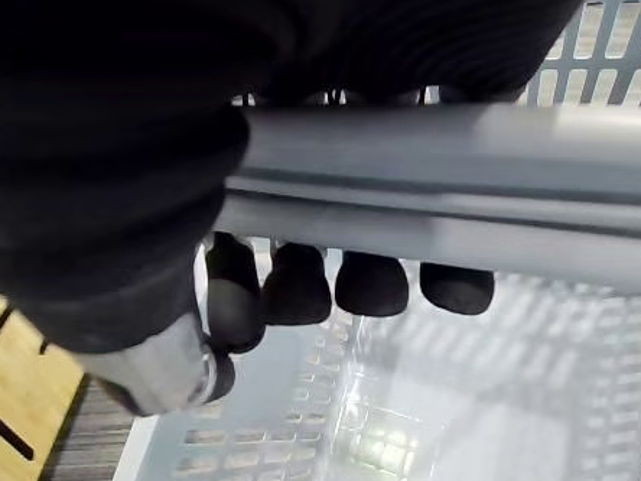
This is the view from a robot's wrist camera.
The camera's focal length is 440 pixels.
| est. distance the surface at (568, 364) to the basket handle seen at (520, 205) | 27.5 cm. |
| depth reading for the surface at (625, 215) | 7.4 cm. |
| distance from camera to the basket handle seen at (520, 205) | 7.7 cm. |
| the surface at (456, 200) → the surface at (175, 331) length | 5.6 cm. |
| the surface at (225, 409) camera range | 22.8 cm. |
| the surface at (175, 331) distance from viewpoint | 7.8 cm. |
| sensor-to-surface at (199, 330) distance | 8.9 cm. |
